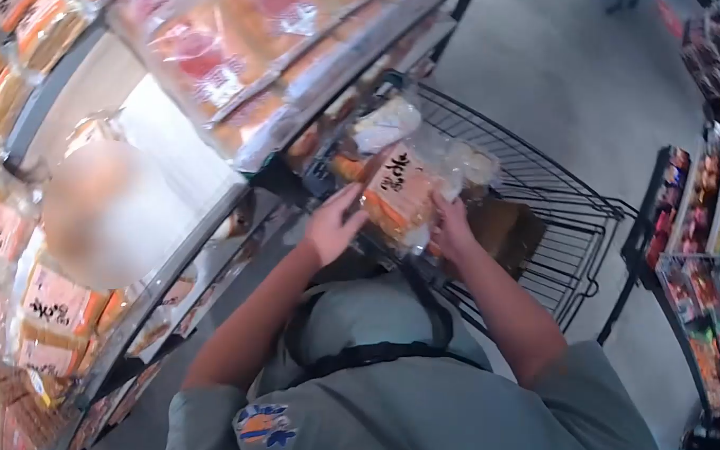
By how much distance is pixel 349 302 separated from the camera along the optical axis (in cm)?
44.4

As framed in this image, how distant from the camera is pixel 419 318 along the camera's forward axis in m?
0.418

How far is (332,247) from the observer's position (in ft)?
1.640

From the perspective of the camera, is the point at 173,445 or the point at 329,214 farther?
the point at 329,214

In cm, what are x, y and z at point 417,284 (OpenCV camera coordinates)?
(9.1, 9.5, 50.8)

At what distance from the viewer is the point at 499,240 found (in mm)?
854

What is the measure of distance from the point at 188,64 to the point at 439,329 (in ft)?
1.633

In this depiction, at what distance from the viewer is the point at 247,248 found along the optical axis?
1.148 m

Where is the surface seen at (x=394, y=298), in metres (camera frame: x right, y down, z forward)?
(0.049, 0.106, 0.458)

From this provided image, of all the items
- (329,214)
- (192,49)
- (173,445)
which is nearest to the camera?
(173,445)

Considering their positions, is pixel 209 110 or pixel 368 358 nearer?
pixel 368 358

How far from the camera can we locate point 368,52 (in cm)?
61.6

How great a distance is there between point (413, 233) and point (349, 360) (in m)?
0.350

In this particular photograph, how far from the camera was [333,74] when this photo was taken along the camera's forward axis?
1.888 ft

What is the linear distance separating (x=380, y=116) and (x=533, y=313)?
53.4 centimetres

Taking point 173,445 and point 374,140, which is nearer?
point 173,445

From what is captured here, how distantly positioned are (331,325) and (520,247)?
0.638 metres

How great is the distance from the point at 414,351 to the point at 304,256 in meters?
0.217

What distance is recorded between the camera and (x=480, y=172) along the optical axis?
0.788m

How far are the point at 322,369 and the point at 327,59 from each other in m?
0.492

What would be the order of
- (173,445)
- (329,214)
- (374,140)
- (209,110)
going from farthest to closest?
(374,140) → (329,214) → (209,110) → (173,445)

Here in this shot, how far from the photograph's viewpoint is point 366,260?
1.560m

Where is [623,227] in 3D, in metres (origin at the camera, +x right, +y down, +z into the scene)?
(1.648, 0.051, 1.544)
